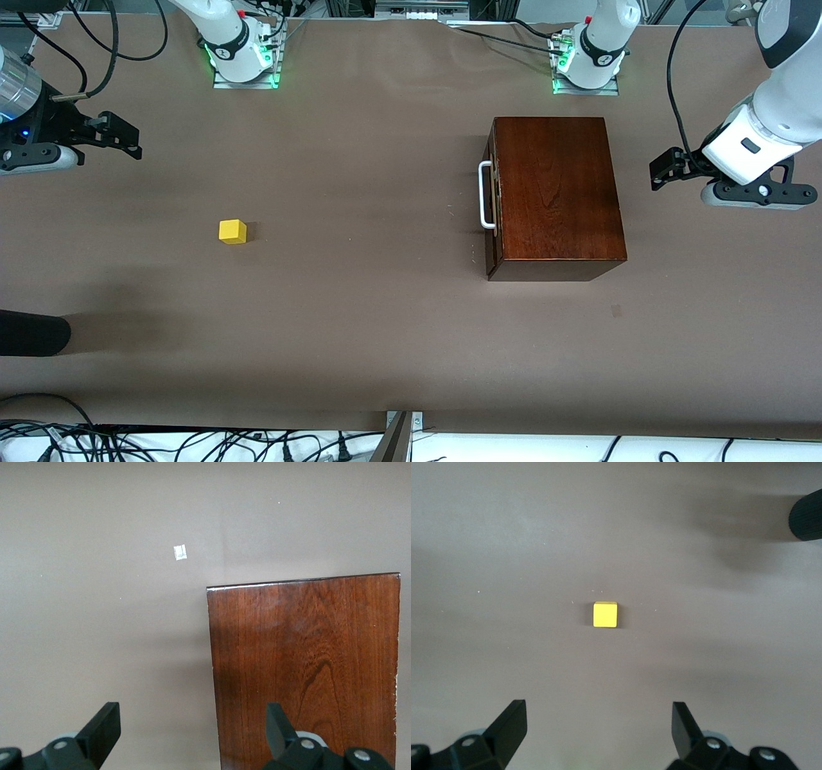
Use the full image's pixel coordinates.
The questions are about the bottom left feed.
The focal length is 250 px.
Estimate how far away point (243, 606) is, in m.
0.335
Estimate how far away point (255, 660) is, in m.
0.346
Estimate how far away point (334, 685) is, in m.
0.348
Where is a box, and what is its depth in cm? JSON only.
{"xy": [309, 668], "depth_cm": 34.6}
